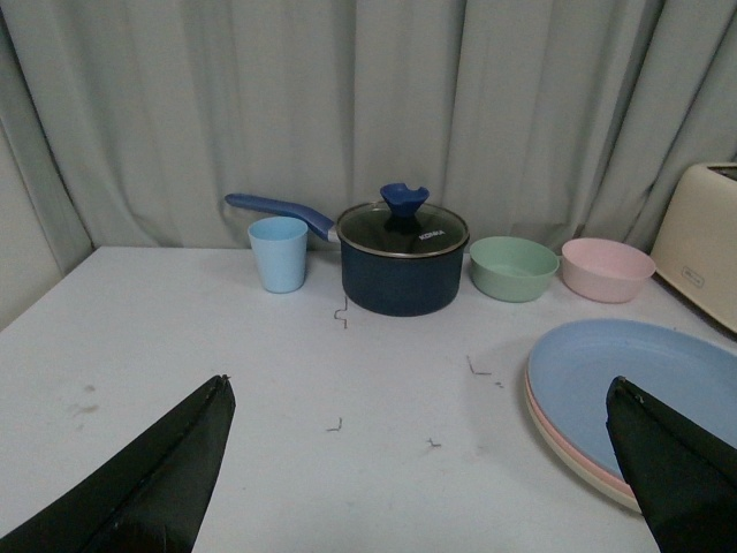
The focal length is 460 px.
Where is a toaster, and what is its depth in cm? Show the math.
Position in the image: (694, 250)
Edges: (693, 166), (693, 303)
Span in the image = 303 − 166 = 137 px
Physical span ≈ 18.1 cm
Distance = focal length × physical span / span in the image = 460 × 18.1 / 137 = 60.8 cm
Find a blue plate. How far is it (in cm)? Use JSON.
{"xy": [577, 360], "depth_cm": 48.0}
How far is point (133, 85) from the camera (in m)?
0.563
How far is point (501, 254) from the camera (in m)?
0.674
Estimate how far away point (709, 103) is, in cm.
56.7
